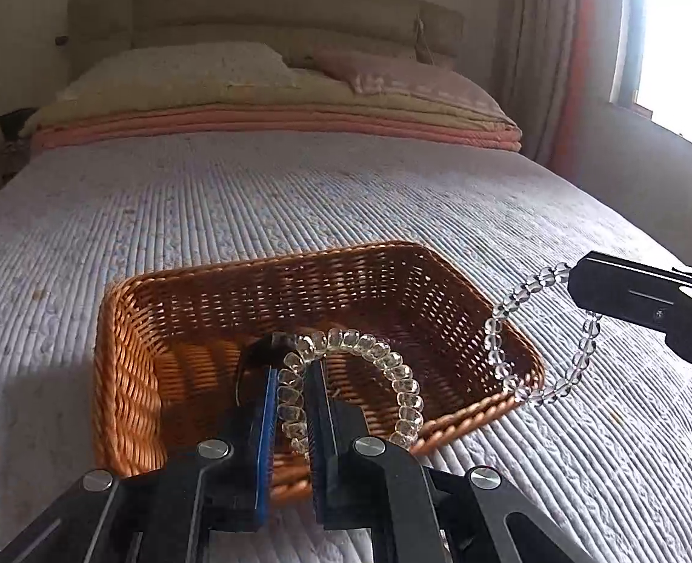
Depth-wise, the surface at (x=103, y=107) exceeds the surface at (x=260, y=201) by 0.21 meters.
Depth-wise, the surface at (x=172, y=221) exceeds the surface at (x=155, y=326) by 0.20 meters.
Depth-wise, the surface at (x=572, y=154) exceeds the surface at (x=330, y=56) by 0.43 meters.
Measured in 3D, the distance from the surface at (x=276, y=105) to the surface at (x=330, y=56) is 0.40 meters.
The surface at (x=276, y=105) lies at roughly 0.96 meters from the camera.
